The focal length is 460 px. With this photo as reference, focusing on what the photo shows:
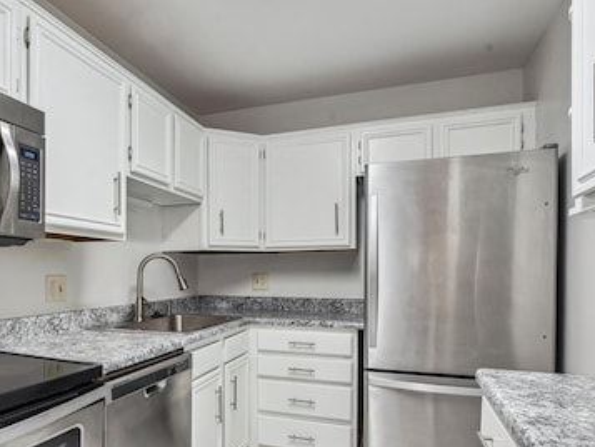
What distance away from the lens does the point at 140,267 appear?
2.45 meters

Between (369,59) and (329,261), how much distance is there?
4.17 ft

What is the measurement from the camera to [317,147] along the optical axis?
3.02m

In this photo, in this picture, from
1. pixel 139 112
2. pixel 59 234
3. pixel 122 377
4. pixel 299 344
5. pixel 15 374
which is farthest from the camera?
pixel 299 344

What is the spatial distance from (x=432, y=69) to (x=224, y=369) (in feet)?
7.21

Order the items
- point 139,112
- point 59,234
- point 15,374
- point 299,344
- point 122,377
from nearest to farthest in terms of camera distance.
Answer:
point 15,374 < point 122,377 < point 59,234 < point 139,112 < point 299,344

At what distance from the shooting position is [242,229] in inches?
119

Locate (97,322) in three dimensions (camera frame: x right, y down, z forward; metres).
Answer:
(-1.02, 0.50, 2.18)

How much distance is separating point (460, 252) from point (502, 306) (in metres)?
0.30

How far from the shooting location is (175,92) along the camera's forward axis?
3.27 m

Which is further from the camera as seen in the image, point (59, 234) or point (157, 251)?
point (157, 251)

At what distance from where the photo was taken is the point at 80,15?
2231 mm

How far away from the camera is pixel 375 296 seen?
2.37 metres

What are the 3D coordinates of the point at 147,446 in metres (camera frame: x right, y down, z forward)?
(-0.52, 0.77, 1.47)

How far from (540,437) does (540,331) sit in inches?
60.8

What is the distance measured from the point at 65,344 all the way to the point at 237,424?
1.23 meters

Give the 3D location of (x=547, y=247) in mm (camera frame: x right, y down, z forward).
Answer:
(1083, 124, 2246)

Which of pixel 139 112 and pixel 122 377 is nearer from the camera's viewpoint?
pixel 122 377

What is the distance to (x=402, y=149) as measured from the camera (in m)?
2.88

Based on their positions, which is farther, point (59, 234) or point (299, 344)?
point (299, 344)

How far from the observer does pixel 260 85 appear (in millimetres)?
3210

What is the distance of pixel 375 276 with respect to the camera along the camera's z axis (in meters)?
2.38

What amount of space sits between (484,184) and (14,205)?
1986 mm
